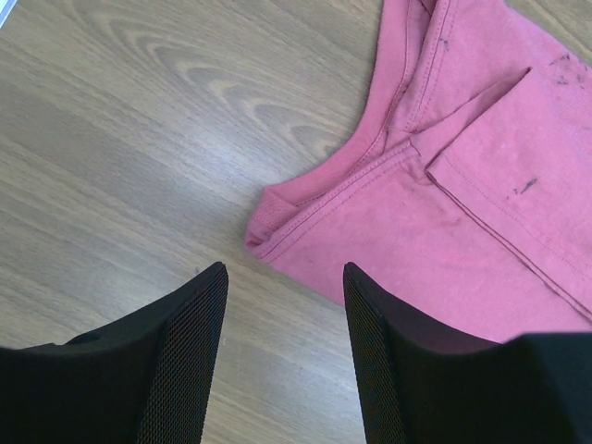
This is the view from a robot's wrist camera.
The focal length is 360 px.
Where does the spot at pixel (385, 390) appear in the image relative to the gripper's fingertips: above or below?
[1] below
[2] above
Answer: 1
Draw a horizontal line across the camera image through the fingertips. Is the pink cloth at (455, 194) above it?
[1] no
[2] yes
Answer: 2
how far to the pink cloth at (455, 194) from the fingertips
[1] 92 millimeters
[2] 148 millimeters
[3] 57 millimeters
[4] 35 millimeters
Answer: 2
